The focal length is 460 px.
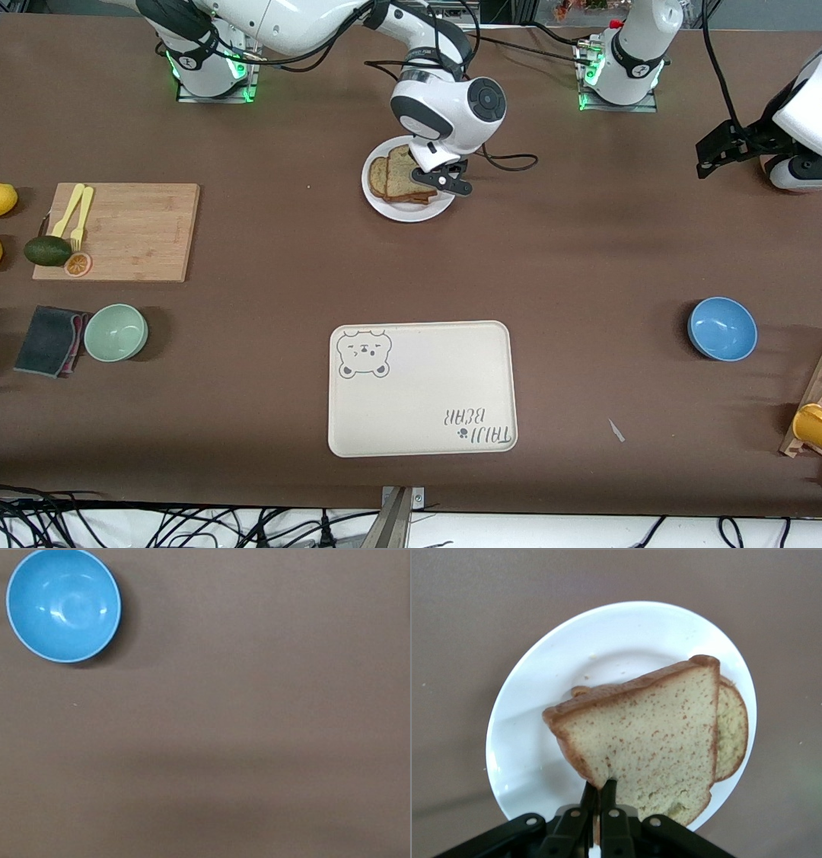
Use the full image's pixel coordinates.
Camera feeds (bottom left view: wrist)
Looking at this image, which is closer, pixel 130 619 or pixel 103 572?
pixel 103 572

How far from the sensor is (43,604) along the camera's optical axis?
1.910ft

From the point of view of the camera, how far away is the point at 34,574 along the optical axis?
56.4cm

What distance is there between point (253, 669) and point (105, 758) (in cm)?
23.0

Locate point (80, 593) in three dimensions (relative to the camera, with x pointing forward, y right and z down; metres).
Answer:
(0.585, -0.156, -0.138)

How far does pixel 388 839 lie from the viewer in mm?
598

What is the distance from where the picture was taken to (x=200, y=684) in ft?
1.948

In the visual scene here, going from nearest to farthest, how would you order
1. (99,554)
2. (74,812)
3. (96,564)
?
(96,564) < (99,554) < (74,812)

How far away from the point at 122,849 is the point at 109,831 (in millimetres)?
30

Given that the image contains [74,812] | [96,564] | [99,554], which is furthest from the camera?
[74,812]

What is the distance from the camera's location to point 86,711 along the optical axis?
2.004 ft

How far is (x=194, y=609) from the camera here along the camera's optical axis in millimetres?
583

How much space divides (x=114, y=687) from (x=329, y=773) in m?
0.307

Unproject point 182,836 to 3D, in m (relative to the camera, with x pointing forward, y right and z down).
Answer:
(0.620, -0.031, 0.181)

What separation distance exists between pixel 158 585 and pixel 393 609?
0.299 meters

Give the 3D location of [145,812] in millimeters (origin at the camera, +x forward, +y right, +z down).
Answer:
(620, -80, 147)

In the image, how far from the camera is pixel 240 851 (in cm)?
61.6

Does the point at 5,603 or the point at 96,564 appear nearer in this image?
the point at 96,564

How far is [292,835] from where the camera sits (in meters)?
0.607

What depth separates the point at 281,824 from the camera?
1.991ft

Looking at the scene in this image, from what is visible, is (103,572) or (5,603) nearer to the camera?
(103,572)

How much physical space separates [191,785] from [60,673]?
22.6 centimetres

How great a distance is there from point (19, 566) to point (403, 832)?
593mm
